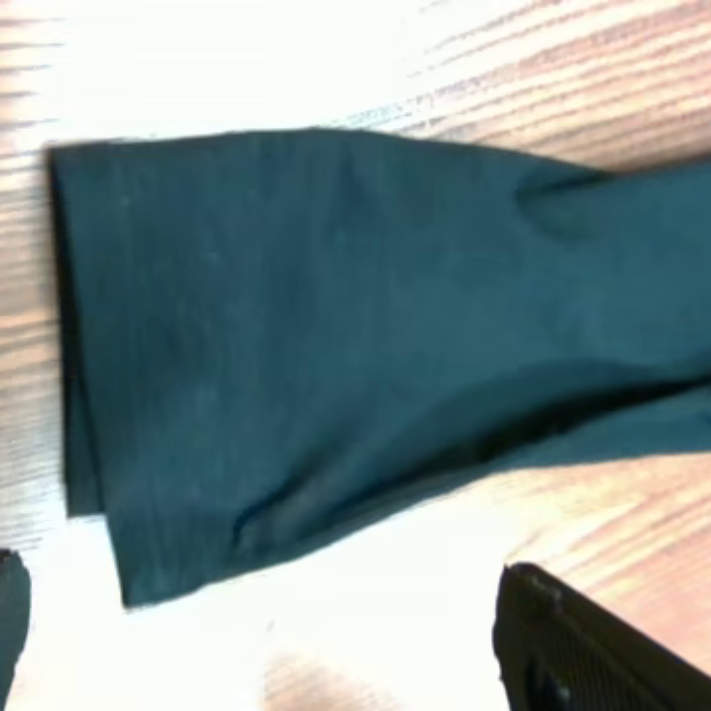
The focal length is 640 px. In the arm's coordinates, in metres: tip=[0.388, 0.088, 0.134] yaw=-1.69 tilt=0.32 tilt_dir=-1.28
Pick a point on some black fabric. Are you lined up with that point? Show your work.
Black fabric: at (390, 316)
Spot straight below the gripper: (143, 322)
Gap right in the picture: about 0.098 m
Gap up in the picture: about -0.005 m
Picture right, in the arm's axes = (cos(yaw), sin(yaw)) = (cos(-1.69), sin(-1.69)) = (-0.119, -0.993)
Picture up, in the arm's axes = (-sin(yaw), cos(yaw)) = (0.993, -0.119)
Move = gap right * picture right + gap up * picture up = 0.098 * (-0.119, -0.993) + (-0.005) * (0.993, -0.119) = (-0.017, -0.097) m
Target = tip + move = (0.388, 0.088) + (-0.017, -0.097) = (0.371, -0.009) m
Distance to move = sqrt((-0.017)^2 + (-0.097)^2) = 0.098 m
Lined up (within 0.02 m)? 0.098 >= 0.02, so no
